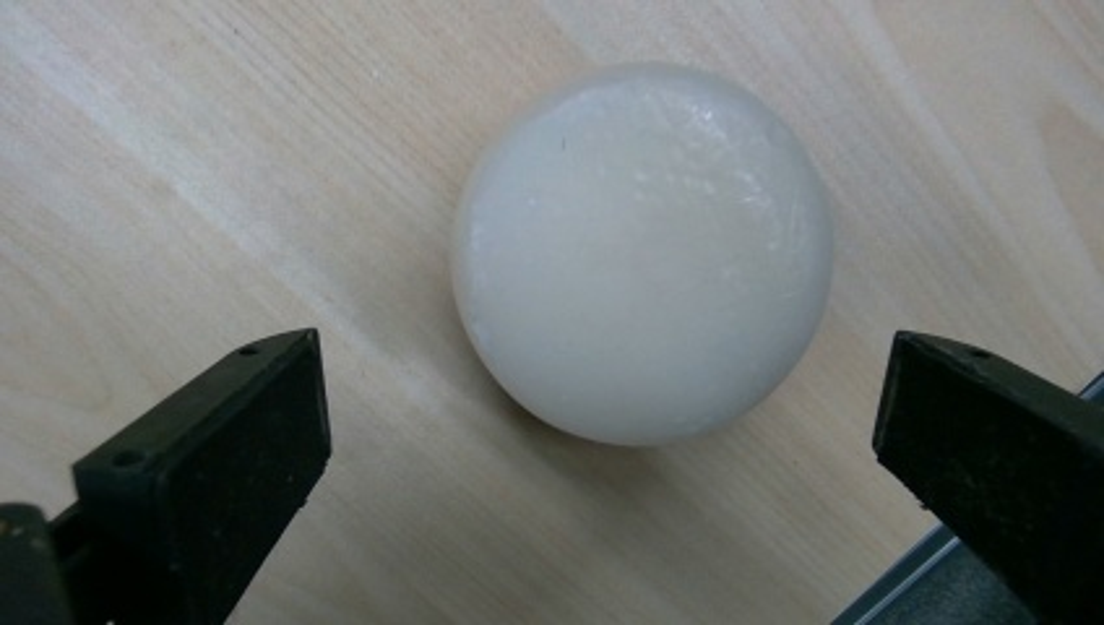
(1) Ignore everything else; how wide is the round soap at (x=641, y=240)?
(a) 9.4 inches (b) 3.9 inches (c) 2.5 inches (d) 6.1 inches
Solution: c
